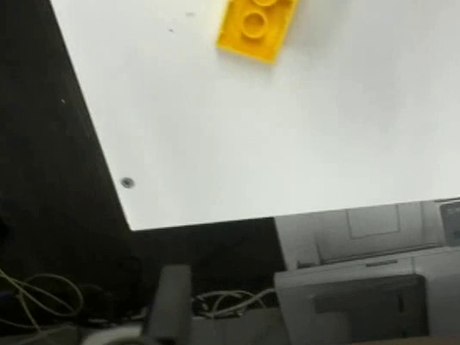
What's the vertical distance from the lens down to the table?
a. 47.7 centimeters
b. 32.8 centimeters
b
